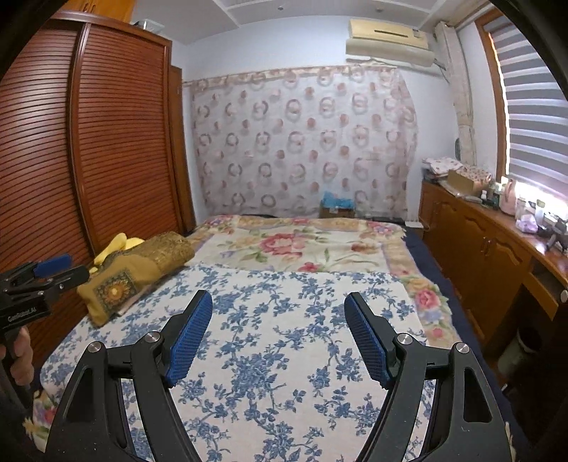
**How far does the camera sit from the spot at pixel x=370, y=212 (centimeters)? Roughly is fine. Say it as you would aloud.**
two hundred three centimetres

**Tell me whether the spot at pixel x=338, y=397 is closer to the camera than the spot at pixel x=407, y=255.**
yep

**How far apart are the spot at pixel x=370, y=212 and the spot at pixel x=178, y=208 in real space, point to point (centimeters)? Roughly is fine. Say it as you would aloud.**
one hundred seventy-two centimetres

**Say which is more distant from the camera: the spot at pixel x=146, y=185 or the spot at pixel x=317, y=198.**
the spot at pixel x=317, y=198

**From this vantage point, how far off is the spot at pixel x=178, y=208 (centimeters)? Roughly is fine. Say it as you would aloud.**
one hundred thirty-nine centimetres

**How far from the spot at pixel x=317, y=198 is the spot at pixel x=407, y=255 (centimeters)? Roughly is fine. Say it as you would aloud.**
one hundred twenty-four centimetres

**Give me the range from the camera to the spot at pixel x=458, y=202. Give it in centimeters. Roughly is fine. Say it as you would aloud.**
one hundred nineteen centimetres

**I want to know how far the spot at pixel x=338, y=397 is from the spot at pixel x=146, y=185. Give it in centimeters. Roughly is fine. Say it as you would aloud.**
one hundred twenty-nine centimetres

